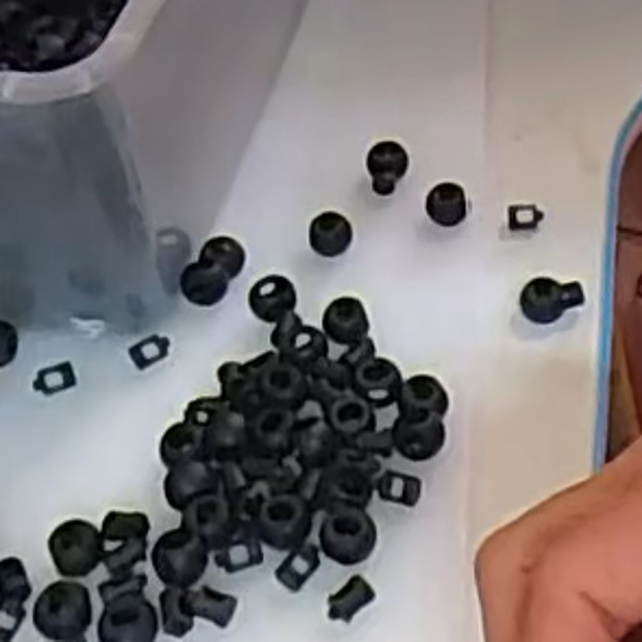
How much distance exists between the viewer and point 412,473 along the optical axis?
0.413 metres

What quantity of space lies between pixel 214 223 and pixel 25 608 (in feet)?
0.550

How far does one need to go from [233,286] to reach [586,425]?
0.150m

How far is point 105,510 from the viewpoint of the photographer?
419 mm

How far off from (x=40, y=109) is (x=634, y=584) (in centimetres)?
22.3

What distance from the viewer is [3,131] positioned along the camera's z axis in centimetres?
38.2

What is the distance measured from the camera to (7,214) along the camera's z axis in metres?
0.437

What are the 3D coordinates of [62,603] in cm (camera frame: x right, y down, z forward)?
(-7.9, 8.7, 39.9)

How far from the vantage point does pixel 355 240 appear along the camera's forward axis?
19.22 inches

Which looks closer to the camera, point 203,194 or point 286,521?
point 286,521

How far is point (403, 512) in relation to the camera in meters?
0.406

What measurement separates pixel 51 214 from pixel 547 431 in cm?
18.7

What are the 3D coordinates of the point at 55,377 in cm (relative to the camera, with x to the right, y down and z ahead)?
(-9.8, 2.0, 47.1)

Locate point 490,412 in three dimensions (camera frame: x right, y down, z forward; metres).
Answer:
(0.060, 0.032, 0.431)

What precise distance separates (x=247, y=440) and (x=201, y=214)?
0.366 ft

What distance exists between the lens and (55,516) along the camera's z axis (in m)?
0.419

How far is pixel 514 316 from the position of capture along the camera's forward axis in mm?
470

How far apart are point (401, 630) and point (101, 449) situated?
0.129m

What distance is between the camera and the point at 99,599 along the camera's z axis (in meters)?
0.399
